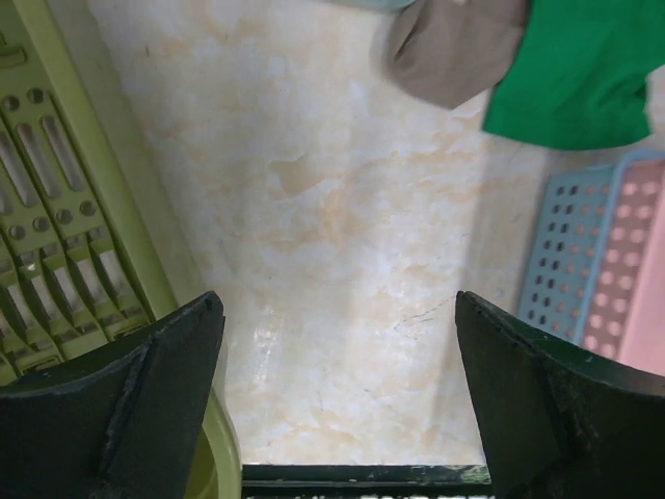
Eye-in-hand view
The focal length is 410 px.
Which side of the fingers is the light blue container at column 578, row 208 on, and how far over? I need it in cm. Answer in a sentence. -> It comes to 18 centimeters right.
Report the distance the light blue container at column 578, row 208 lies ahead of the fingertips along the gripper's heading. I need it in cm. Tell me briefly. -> About 14 centimeters.
